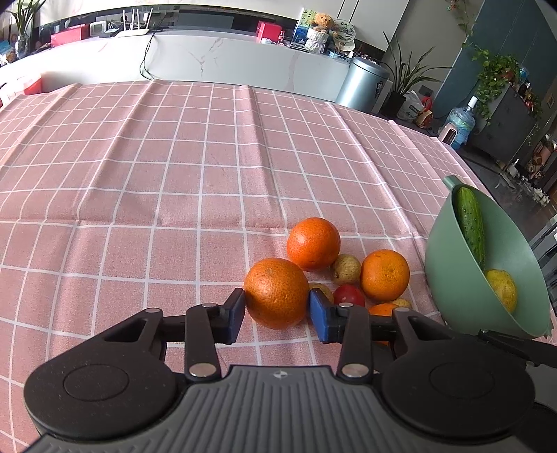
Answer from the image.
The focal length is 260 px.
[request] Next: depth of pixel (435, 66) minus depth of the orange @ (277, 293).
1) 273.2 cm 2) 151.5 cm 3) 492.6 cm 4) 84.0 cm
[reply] 2
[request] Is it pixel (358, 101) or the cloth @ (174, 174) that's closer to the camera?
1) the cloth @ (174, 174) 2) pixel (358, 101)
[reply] 1
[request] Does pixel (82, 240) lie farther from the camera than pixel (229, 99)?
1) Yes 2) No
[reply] 2
